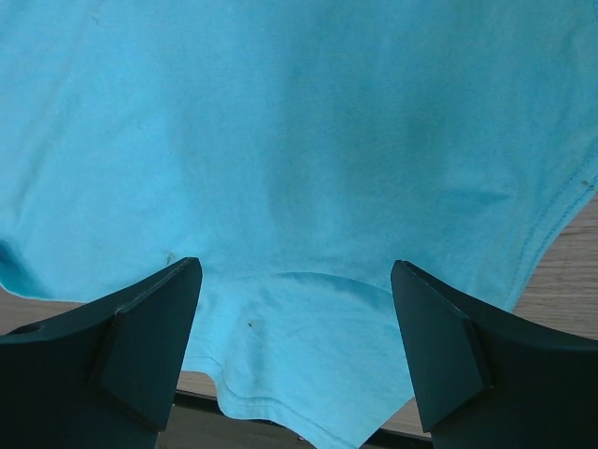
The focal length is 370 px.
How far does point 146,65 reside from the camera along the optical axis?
0.662 ft

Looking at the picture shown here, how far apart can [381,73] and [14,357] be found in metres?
0.162

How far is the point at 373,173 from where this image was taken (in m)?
0.183

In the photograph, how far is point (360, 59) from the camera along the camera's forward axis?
165 millimetres

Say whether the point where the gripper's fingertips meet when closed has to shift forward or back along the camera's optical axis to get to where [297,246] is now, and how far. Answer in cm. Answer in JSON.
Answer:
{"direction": "forward", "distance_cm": 6.5}

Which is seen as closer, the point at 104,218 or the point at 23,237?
the point at 104,218

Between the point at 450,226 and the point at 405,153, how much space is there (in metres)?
0.043

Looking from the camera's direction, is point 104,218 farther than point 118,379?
Yes

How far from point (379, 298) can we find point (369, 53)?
0.129 m

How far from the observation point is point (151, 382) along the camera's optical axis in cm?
10.3

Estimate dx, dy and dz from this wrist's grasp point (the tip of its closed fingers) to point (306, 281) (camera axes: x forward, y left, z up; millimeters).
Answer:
(72, -7, -16)

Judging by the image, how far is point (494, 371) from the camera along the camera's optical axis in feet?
0.235

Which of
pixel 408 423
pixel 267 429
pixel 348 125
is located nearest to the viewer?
pixel 348 125

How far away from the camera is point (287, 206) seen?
0.207 meters

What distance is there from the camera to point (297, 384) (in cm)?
25.9

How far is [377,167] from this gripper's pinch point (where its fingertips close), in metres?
0.069

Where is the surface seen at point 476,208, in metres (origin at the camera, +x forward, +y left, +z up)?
(0.173, -0.083, 0.008)

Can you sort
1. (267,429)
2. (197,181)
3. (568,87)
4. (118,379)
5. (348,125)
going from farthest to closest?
1. (267,429)
2. (197,181)
3. (348,125)
4. (568,87)
5. (118,379)

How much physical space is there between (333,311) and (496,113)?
0.454 ft

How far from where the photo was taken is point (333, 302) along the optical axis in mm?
222

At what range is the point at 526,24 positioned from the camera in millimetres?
140

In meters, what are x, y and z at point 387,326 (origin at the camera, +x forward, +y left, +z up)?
(0.216, -0.051, -0.061)

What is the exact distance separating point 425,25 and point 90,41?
18.3cm

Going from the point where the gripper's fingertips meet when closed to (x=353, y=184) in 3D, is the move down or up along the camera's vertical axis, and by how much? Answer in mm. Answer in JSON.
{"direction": "up", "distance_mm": 38}

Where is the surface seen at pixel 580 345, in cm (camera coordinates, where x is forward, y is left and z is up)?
(6.2, -4.8, -2.1)

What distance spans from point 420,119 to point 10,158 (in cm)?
28.6

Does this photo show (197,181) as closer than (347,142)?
No
